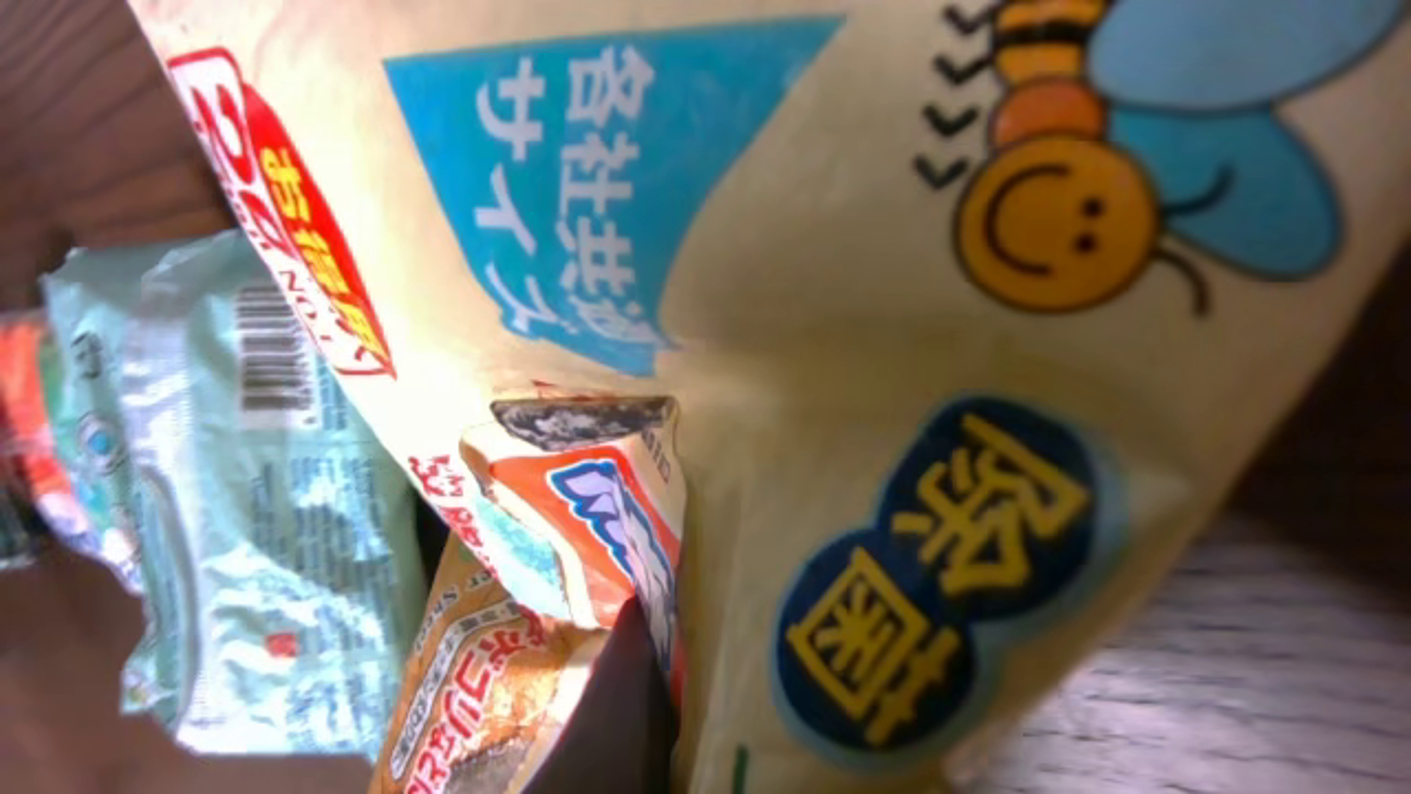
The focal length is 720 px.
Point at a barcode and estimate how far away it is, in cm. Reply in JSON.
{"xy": [276, 356], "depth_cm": 13.1}
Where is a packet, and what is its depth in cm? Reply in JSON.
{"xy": [243, 488], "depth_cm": 13.3}
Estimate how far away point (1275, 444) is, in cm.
7.4
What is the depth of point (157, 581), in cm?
14.0
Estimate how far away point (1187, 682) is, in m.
0.084
